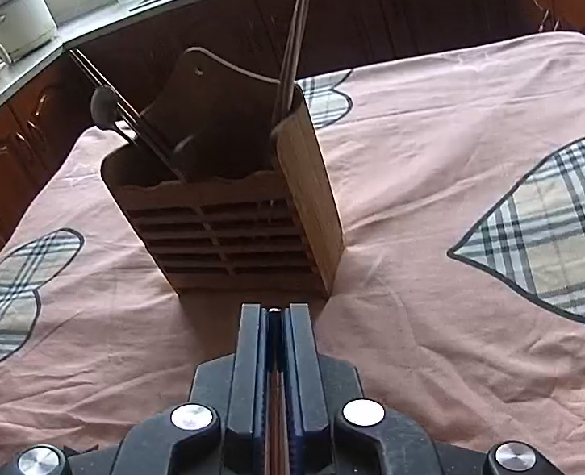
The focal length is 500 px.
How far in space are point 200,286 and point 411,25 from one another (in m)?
1.201

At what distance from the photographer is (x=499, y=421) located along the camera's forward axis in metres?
0.255

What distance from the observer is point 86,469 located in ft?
0.218

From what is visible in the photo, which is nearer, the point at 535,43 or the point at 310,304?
the point at 310,304

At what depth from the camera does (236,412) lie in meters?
0.083

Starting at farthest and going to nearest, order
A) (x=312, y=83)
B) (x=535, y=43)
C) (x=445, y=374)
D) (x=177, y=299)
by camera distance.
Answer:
(x=312, y=83)
(x=535, y=43)
(x=177, y=299)
(x=445, y=374)

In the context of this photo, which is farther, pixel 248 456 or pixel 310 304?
pixel 310 304

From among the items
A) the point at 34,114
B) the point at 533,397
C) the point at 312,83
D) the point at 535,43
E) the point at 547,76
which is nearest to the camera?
the point at 533,397

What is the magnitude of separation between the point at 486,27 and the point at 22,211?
1474 mm

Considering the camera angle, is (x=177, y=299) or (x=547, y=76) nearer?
(x=177, y=299)

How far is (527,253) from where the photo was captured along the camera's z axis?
0.339 m

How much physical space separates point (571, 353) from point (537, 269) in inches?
2.98

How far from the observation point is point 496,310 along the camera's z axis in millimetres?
315

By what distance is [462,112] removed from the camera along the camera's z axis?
50.5 cm

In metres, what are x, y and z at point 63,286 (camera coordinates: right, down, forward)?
(-0.239, 0.056, 0.481)

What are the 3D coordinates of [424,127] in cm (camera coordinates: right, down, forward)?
(14.2, -11.6, 50.9)

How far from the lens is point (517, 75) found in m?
0.526

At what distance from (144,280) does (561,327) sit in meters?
0.357

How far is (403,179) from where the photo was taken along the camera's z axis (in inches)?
17.73

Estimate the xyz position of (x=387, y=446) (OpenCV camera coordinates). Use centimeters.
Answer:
(1.5, 3.3, 7.3)

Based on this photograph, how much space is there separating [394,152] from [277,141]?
22.6cm

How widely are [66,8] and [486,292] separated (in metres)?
2.322

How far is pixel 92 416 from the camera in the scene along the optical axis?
0.344 m
